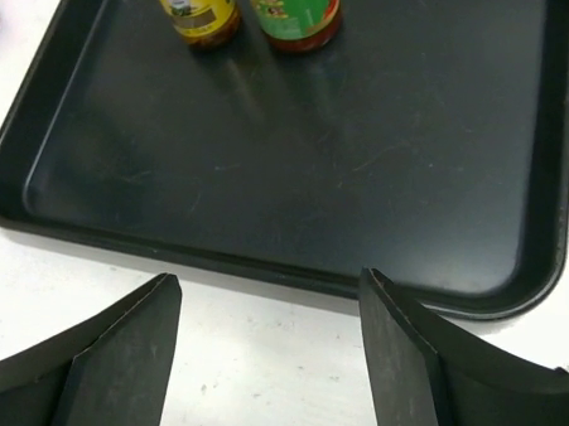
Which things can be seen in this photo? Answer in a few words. tray, two containers, gripper fingers, white surface
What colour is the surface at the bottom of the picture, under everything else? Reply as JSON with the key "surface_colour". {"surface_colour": "white"}
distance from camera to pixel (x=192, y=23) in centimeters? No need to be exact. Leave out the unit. 32
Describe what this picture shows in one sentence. Two dark gripper fingers reach toward a black tray on a white surface, with the lower parts of two colourful containers visible at the top.
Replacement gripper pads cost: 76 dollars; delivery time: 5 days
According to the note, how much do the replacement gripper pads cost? The replacement gripper pads cost 76 dollars.
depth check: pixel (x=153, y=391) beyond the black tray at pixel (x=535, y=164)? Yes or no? No
